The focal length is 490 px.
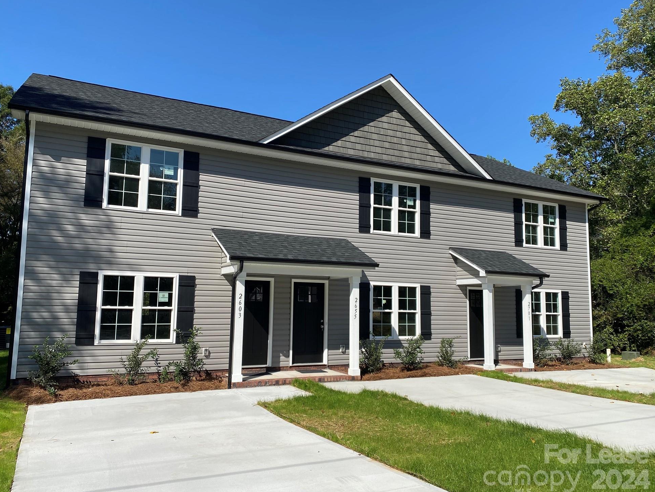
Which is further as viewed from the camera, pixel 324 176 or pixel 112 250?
pixel 324 176

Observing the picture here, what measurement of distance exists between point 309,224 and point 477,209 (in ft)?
18.6

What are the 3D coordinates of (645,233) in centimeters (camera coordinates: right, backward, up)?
(1267, -1952, 51)

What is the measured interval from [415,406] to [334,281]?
4.89 metres

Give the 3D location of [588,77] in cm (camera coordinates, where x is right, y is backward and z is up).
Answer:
(1447, -2714, 931)

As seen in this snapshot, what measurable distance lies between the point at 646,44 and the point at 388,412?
30174 millimetres

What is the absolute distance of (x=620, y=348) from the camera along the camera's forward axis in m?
17.6

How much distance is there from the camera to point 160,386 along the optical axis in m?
9.71

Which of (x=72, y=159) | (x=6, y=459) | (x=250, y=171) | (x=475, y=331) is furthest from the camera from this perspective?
(x=475, y=331)

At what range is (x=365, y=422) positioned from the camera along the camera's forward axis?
7.11m

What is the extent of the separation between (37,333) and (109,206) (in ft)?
9.23

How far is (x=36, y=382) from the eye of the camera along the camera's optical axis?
29.5ft

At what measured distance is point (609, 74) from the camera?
96.3 ft

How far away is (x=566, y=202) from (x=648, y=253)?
4.85 metres

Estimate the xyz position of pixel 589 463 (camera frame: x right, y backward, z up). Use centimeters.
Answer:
(279, -520, -231)

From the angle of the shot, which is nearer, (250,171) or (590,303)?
(250,171)

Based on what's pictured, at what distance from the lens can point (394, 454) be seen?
5498 mm

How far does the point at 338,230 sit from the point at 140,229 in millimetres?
4895

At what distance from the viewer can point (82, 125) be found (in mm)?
9931

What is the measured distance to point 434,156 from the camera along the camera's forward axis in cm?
1450

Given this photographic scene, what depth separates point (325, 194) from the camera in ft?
41.8

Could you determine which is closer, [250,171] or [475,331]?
[250,171]

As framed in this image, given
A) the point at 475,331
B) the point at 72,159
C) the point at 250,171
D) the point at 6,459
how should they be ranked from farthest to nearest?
the point at 475,331, the point at 250,171, the point at 72,159, the point at 6,459
